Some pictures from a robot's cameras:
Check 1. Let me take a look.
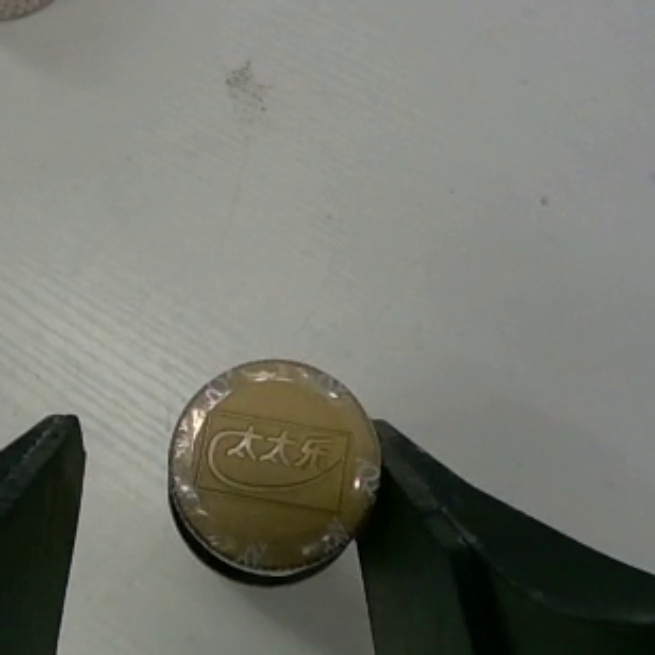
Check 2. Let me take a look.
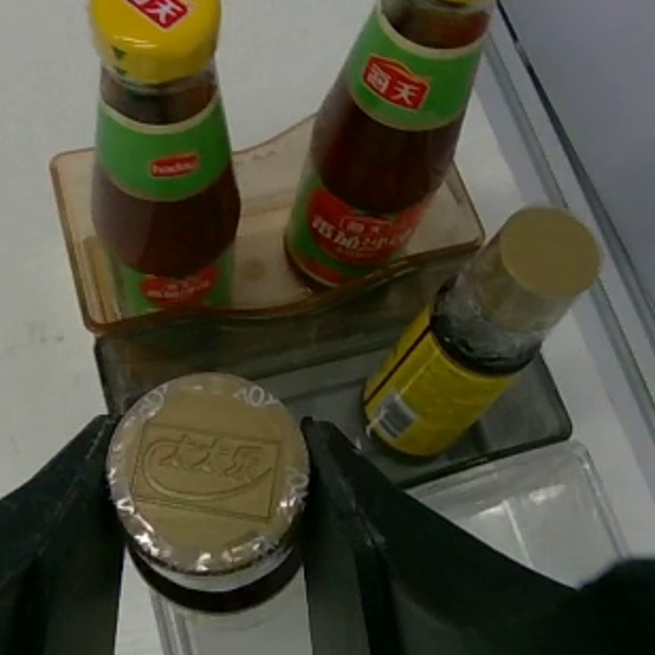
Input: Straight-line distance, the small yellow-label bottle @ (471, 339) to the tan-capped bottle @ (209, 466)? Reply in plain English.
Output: Just about 6.4 in.
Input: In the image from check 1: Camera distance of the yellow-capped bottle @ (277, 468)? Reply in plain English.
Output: I'd say 4.2 in.
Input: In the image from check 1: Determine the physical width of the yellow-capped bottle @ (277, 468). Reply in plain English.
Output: 1.1 in, roughly.
